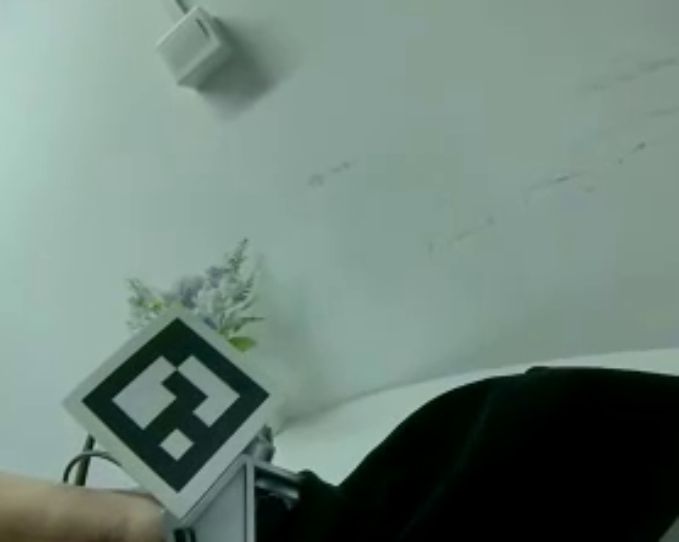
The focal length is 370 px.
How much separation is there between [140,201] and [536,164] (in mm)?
615

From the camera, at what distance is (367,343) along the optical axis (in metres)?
0.558

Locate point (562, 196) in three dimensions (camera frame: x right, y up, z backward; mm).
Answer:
(279, 106, -460)

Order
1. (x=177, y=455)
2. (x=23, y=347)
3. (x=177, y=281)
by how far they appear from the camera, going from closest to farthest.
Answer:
(x=177, y=455) → (x=177, y=281) → (x=23, y=347)

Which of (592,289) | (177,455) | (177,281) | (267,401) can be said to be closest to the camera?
(177,455)

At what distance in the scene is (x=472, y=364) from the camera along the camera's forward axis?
0.516 m

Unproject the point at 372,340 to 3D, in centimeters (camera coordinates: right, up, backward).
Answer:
(5.1, -10.2, -55.6)

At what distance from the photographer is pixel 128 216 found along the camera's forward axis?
644 millimetres

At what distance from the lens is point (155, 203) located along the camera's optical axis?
624 mm

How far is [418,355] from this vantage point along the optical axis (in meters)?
0.538

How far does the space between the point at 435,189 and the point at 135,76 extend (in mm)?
530

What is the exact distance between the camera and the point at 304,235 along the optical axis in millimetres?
562

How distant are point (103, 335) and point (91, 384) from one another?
74.0 centimetres

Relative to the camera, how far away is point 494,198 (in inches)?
19.08

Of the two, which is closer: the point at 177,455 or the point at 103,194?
the point at 177,455

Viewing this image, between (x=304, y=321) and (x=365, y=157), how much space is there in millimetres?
255

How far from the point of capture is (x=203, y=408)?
12.2 centimetres

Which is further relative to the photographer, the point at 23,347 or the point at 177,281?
the point at 23,347

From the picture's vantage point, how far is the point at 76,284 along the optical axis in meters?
0.712

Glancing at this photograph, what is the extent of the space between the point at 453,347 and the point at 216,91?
1.708 feet

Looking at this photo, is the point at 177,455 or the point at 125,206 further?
the point at 125,206

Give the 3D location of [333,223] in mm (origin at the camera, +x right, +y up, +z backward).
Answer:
(-8, 68, -547)

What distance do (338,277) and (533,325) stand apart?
28.2 cm
